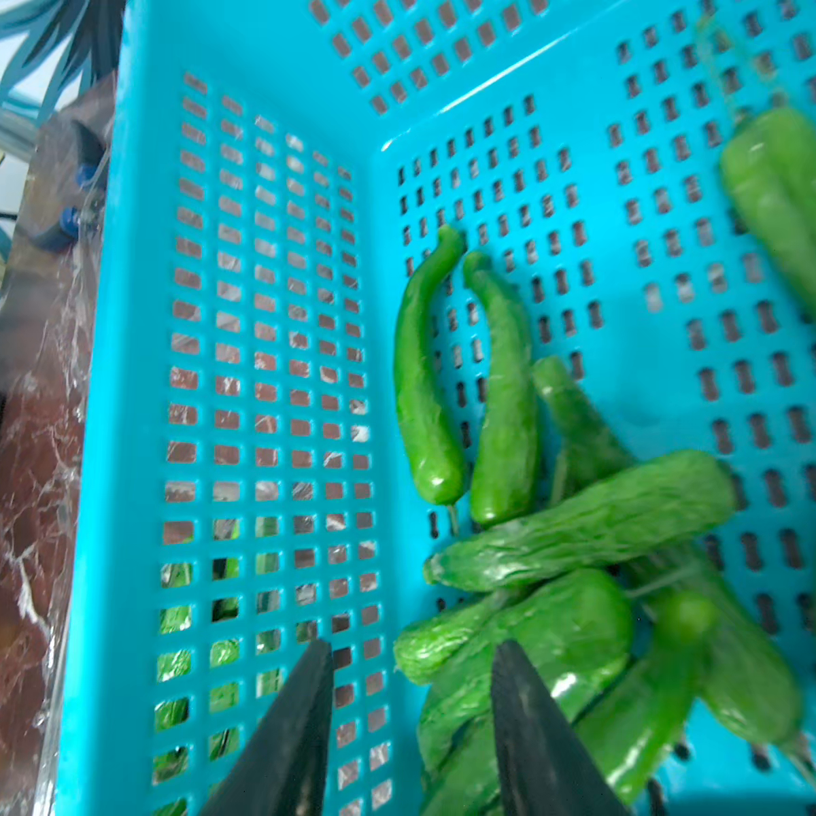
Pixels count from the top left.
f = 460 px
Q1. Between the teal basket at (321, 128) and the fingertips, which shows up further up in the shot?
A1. the teal basket at (321, 128)

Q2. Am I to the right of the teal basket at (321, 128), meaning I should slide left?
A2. yes

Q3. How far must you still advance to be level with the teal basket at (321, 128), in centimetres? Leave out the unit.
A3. 18.4

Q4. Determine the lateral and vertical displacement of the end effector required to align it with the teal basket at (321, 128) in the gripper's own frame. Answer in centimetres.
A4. 4.3 left; 9.9 up

